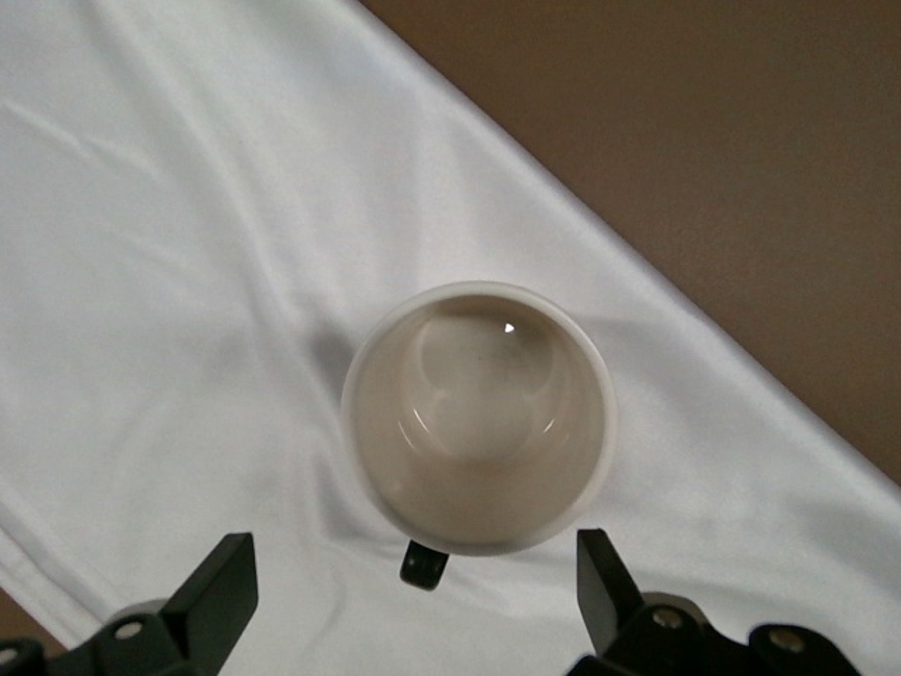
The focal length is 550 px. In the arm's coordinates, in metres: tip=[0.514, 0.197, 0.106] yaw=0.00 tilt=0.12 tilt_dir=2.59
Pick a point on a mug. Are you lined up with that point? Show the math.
Mug: at (479, 417)
Spot straight below the gripper: (445, 467)
Gap right in the image ≈ 0.014 m
Gap up in the image ≈ 0.021 m
Image right, in the arm's axes = (cos(yaw), sin(yaw)) = (cos(0.00), sin(0.00)) = (1.000, 0.000)
Image up, in the arm's axes = (-sin(yaw), cos(yaw)) = (0.000, 1.000)
Move = gap right × image right + gap up × image up = 0.014 × (1.000, 0.000) + 0.021 × (0.000, 1.000) = (0.014, 0.021) m
New position = tip + move = (0.514, 0.197) + (0.014, 0.021) = (0.528, 0.218) m
Distance to move = √(0.014² + 0.021²) = 0.025 m
Lined up (within 0.02 m)? 0.025 ≥ 0.02, so no
